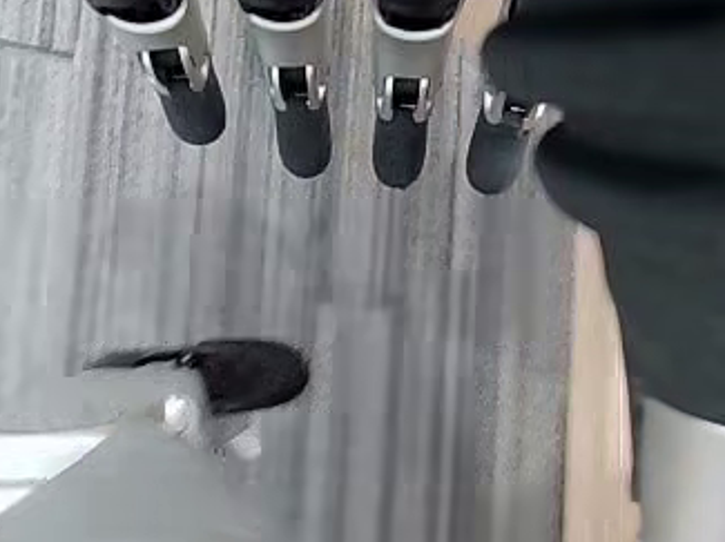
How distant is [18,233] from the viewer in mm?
567

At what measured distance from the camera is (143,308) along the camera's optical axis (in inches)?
23.15

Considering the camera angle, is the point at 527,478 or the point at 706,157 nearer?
the point at 706,157

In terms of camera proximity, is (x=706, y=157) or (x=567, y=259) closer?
(x=706, y=157)

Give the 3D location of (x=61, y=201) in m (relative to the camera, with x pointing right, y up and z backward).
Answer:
(-0.248, 0.056, -0.581)

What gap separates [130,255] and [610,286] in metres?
0.563

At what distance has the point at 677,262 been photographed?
0.064m

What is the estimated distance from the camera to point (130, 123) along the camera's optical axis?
61.0cm

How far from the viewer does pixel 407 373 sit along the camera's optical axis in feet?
2.156

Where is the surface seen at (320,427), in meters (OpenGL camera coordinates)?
(-0.038, -0.142, -0.620)

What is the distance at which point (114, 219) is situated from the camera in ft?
1.944

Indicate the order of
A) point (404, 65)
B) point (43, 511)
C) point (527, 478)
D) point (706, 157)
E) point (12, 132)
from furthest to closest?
point (527, 478) → point (12, 132) → point (43, 511) → point (404, 65) → point (706, 157)

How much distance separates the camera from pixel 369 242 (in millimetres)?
665

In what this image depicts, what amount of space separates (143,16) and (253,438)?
1.679ft

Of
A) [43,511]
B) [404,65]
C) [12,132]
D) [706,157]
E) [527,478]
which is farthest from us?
[527,478]

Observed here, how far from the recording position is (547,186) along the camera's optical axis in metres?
0.073

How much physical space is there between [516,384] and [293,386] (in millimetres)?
233

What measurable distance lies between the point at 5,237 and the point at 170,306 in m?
0.139

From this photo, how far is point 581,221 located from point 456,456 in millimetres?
621

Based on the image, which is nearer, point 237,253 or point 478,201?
point 237,253

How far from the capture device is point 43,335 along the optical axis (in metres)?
0.559

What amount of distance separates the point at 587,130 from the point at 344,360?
1.904 ft

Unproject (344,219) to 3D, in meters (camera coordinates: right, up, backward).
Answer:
(-0.016, 0.047, -0.660)
